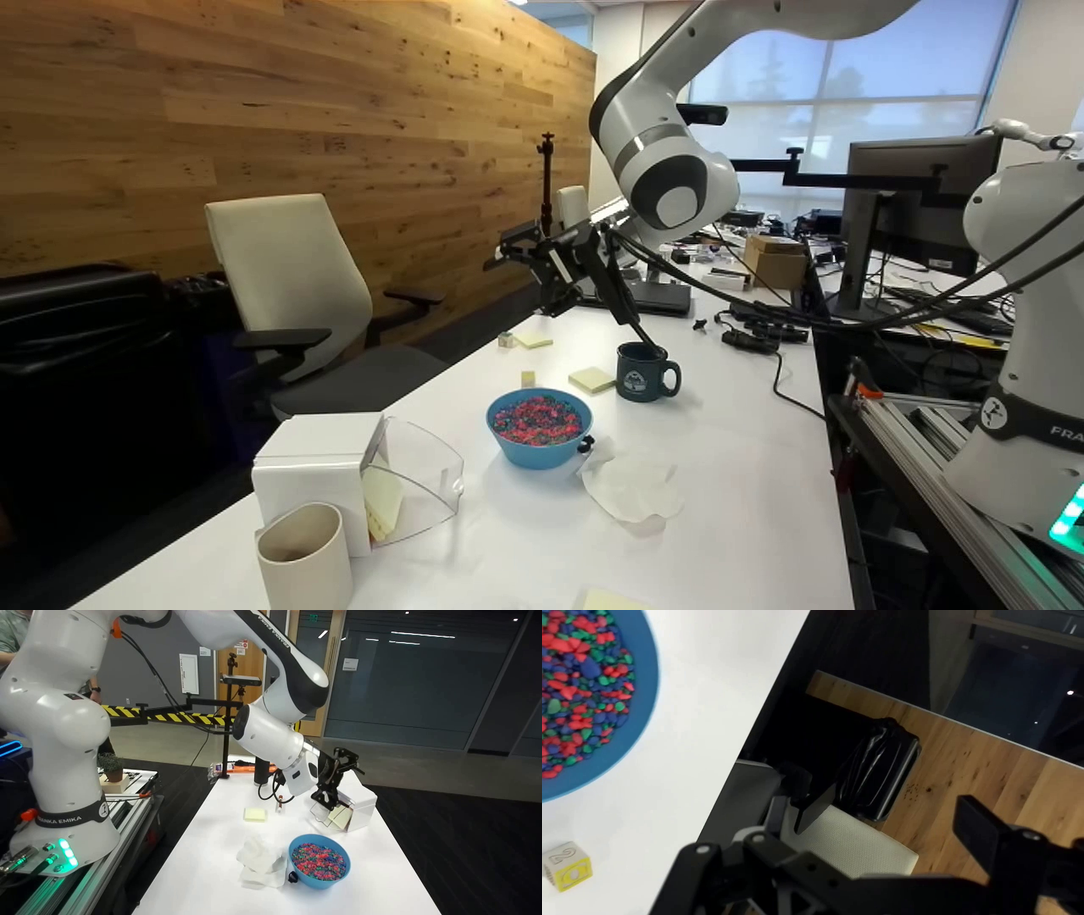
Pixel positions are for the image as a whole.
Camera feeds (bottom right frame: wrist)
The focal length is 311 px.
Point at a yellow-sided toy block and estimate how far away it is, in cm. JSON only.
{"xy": [573, 870], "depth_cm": 31.4}
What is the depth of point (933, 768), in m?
1.749
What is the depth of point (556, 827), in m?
0.307
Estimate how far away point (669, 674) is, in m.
0.344
